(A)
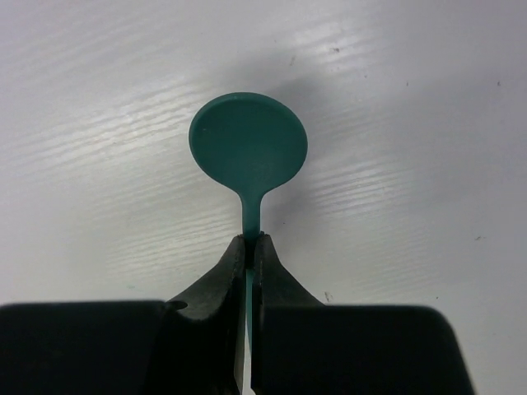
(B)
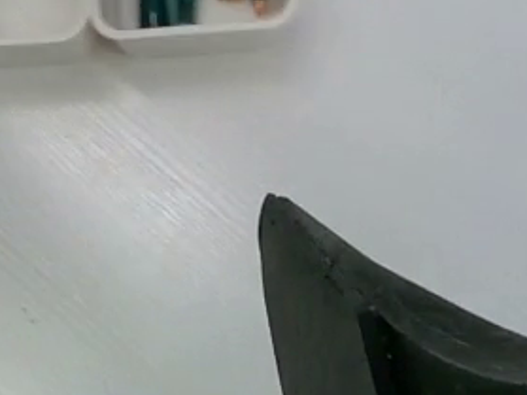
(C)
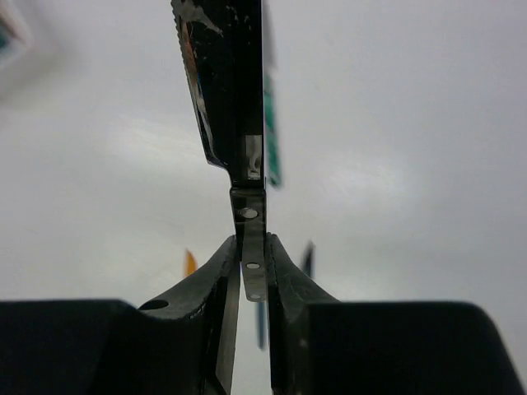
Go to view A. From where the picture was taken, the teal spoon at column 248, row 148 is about 120 millimetres away.
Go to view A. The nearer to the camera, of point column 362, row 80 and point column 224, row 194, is point column 362, row 80.
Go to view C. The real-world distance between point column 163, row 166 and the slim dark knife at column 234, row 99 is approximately 288 millimetres.
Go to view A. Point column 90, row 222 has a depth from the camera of 175 millimetres.
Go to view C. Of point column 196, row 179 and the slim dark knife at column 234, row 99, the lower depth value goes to the slim dark knife at column 234, row 99.
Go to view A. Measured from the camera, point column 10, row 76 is 151 millimetres away.
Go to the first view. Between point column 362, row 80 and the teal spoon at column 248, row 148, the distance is 65 millimetres.
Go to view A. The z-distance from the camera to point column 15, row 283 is 192 millimetres.
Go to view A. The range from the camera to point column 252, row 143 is 119 millimetres.
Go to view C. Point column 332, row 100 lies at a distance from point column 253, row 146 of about 271 millimetres.
